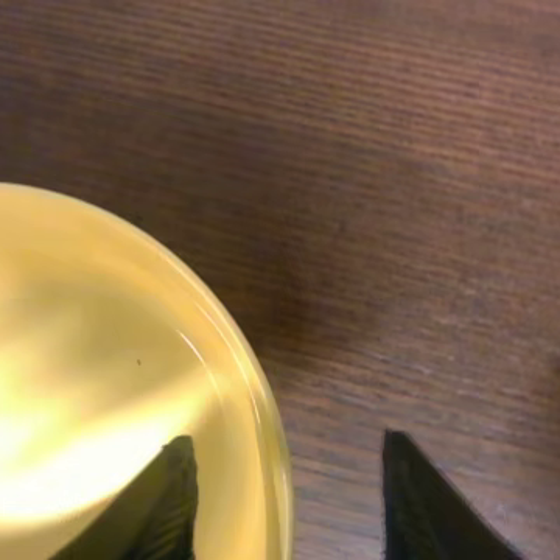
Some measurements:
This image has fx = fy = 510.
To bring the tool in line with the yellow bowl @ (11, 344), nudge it left.
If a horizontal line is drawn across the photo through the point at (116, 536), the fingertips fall above it.
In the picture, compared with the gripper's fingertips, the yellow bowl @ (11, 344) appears higher.
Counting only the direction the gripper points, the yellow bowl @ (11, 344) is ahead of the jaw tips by 39mm.
